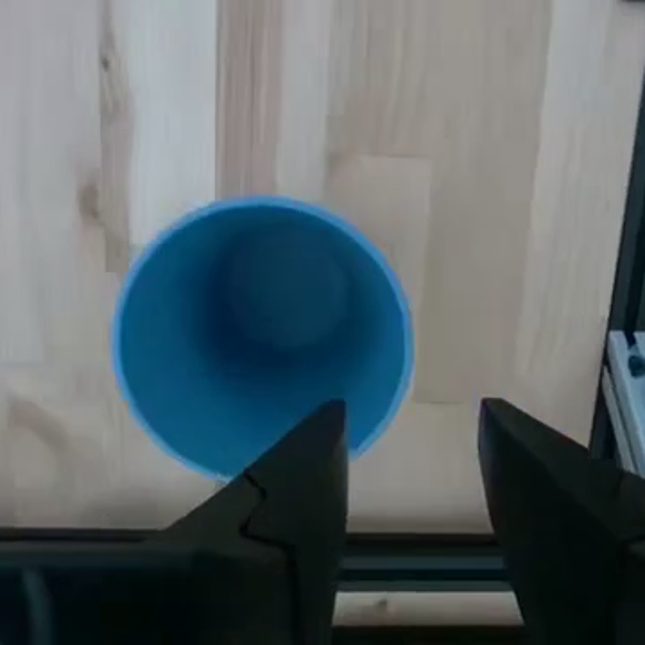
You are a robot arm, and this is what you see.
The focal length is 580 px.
Is the blue cup @ (260, 330) to the gripper's left or to its right? Reply in plain English.
Answer: Left, I think.
How far forward until the jaws are level with the blue cup @ (260, 330), in metres? Reply in plain English.
Answer: Approximately 0.147 meters.
